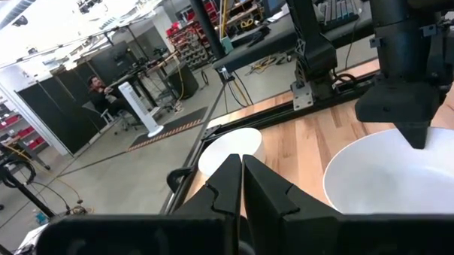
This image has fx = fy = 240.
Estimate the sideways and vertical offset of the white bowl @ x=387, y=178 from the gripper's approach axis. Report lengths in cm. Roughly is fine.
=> Right by 22 cm, then down by 13 cm.
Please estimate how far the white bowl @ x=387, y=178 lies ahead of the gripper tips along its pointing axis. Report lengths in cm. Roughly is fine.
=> 19 cm.
